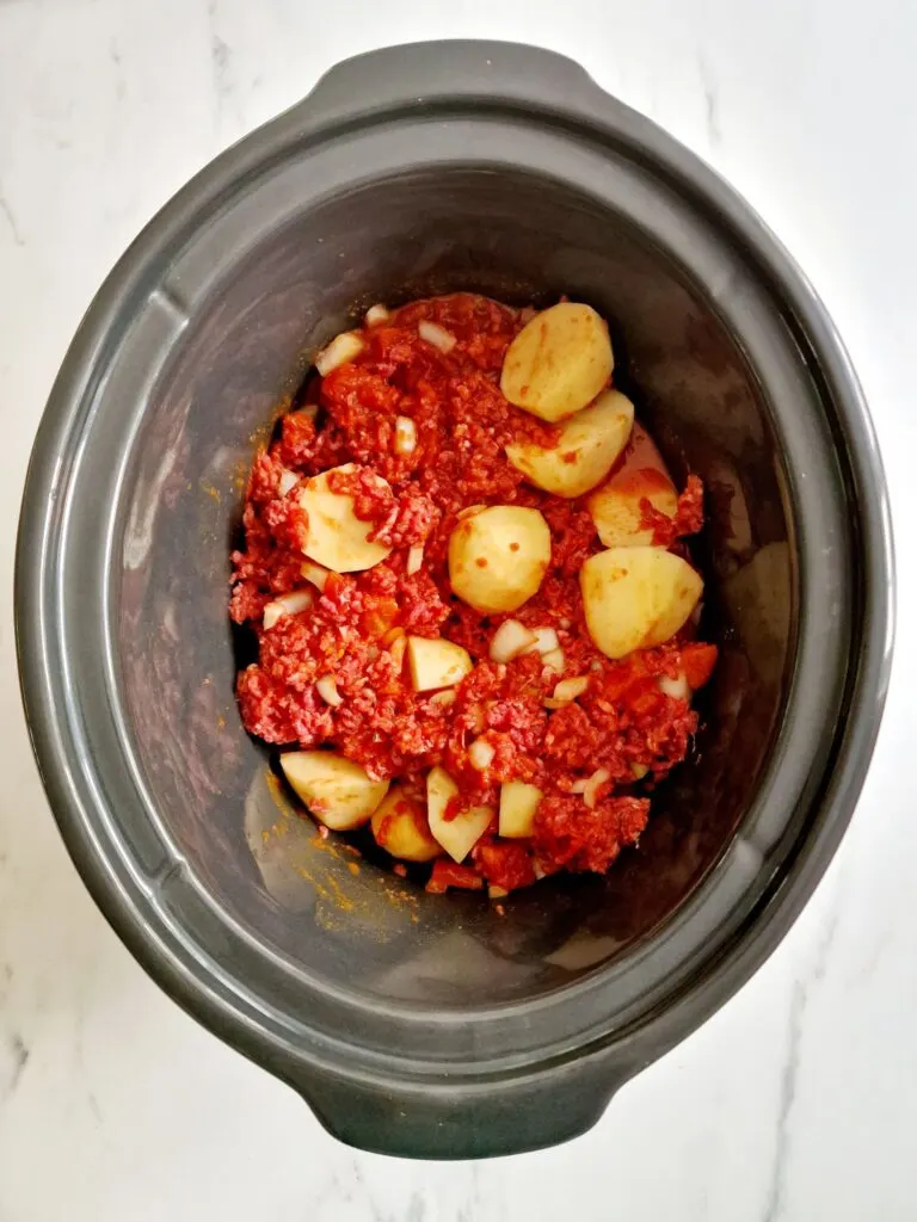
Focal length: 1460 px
Does the food mound measure wider than 0.4m across? Write 1 for yes and 0 for no.
Answer: 0
Check the length of the pot handle near column 459, row 1112. In m, please. Round it.
Answer: 0.08
The pot handle near column 459, row 1112 is how far from the camera in m? Round it.
Answer: 0.42
